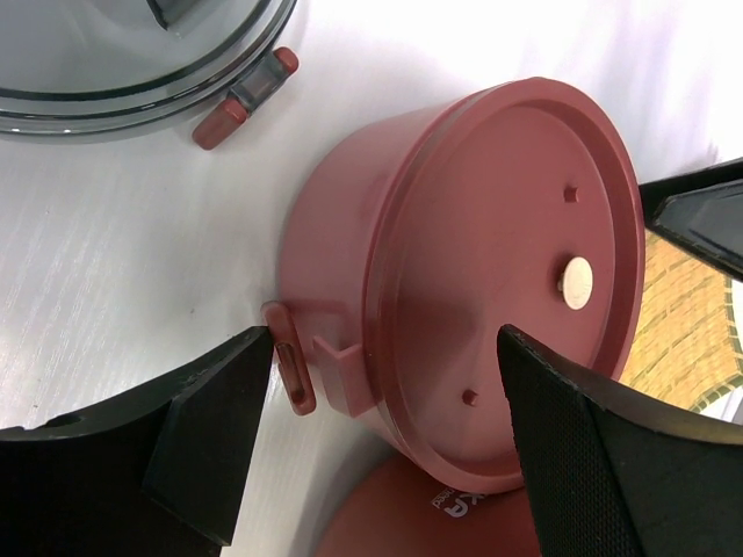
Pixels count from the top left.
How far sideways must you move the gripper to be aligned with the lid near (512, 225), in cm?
I'd say 4.6 centimetres to the right.
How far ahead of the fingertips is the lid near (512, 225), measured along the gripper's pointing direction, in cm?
Estimated 3.7 centimetres.
